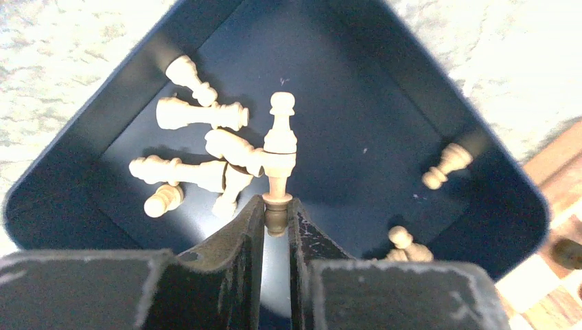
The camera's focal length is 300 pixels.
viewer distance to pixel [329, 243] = 0.088 meters.
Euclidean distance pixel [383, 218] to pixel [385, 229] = 0.008 meters.
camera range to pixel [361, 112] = 0.175 meters.
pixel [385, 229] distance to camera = 0.188 meters.
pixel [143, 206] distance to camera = 0.186 meters.
